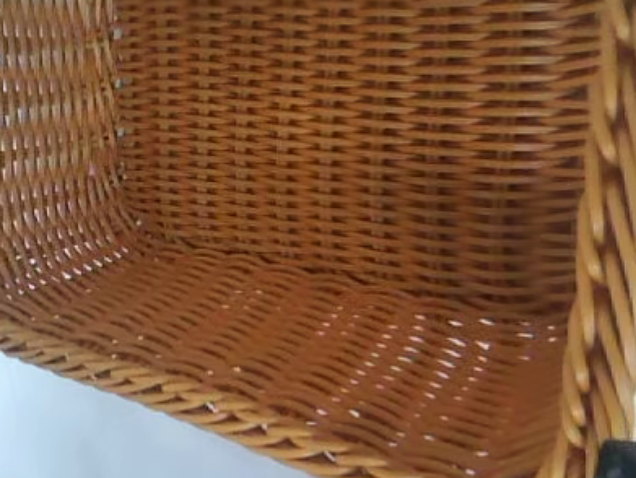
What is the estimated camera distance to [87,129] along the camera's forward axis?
0.360 meters

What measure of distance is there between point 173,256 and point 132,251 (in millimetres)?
24

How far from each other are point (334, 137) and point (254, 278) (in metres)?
0.063

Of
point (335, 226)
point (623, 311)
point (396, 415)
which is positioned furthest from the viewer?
point (335, 226)

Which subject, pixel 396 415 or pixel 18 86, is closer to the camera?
pixel 396 415

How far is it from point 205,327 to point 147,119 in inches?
4.41

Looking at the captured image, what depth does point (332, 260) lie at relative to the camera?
0.310 m

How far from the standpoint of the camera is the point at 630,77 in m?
0.160

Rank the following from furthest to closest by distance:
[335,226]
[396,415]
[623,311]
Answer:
[335,226], [396,415], [623,311]

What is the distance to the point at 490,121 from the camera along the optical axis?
10.50 inches

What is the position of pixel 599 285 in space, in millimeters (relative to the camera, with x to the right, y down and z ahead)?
(56, 10, 167)

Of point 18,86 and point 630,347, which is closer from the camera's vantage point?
point 630,347

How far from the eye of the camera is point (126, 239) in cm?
36.7

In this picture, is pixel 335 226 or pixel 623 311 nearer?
pixel 623 311

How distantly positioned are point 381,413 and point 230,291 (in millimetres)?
102

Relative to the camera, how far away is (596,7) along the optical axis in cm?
23.9

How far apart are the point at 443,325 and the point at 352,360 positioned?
3.5cm

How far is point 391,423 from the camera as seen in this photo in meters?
0.227

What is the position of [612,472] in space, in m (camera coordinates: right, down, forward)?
(0.040, 0.032, 0.112)

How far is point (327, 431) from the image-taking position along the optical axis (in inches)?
8.81

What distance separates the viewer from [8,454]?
19.07 inches

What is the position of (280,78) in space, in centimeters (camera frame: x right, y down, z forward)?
(-1.4, -6.0, 31.3)

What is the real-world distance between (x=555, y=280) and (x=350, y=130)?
0.090 metres
